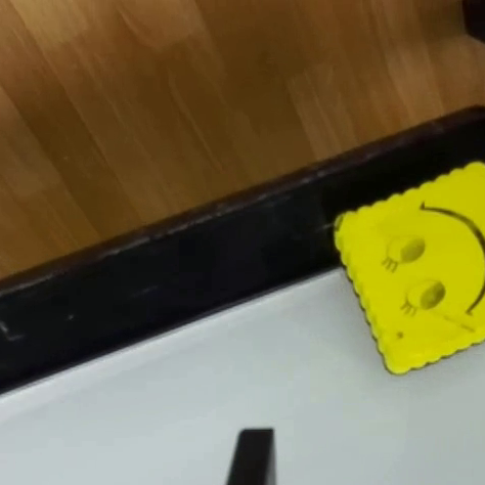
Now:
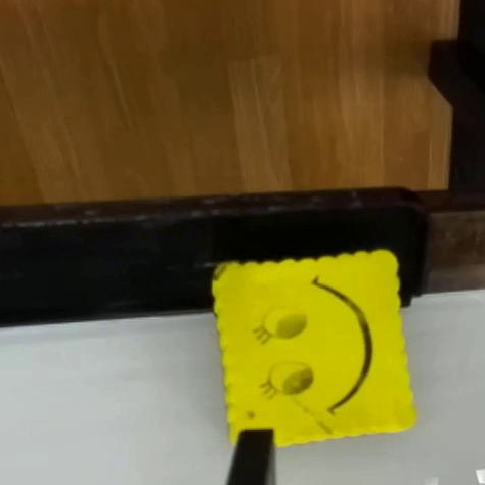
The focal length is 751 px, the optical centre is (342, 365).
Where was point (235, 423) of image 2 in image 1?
[389, 347]
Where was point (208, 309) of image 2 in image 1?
[335, 264]
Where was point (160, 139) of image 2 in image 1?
[245, 168]
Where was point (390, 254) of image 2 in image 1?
[481, 164]
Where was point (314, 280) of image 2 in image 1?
[421, 206]
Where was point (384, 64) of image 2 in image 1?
[424, 35]
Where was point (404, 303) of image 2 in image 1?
out of view
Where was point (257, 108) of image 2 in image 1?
[322, 113]
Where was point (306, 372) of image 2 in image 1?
[437, 286]
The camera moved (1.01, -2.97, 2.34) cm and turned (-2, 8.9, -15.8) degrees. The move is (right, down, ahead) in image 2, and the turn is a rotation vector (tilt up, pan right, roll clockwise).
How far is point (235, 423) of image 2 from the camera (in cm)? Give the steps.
Same point in image 1: (389, 347)
Lens distortion: small
Without the rotation = (389, 347) rotated by (2, -8.9, 15.8) degrees = (280, 318)
Shift in y = 318 - 423 = -105 px
Pixels from centre = 318 - 365 = -47 px
Depth = (focal length * move down - pixels from centre * move ahead) / shift = (751 * (-2.97) - (-47) * 2.34) / (-105) = (-2230.47 - (-109.98)) / (-105) = -2120.49 / (-105) = 20.2 cm
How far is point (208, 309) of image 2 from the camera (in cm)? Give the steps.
Same point in image 1: (335, 264)
Lens distortion: small
Without the rotation = (335, 264) rotated by (2, -8.9, 15.8) degrees = (250, 222)
Shift in y = 222 - 309 = -87 px
Pixels from centre = 222 - 365 = -143 px
Depth = (focal length * move down - pixels from centre * move ahead) / shift = (751 * (-2.97) - (-143) * 2.34) / (-87) = (-2230.47 - (-334.62)) / (-87) = -1895.85 / (-87) = 21.8 cm
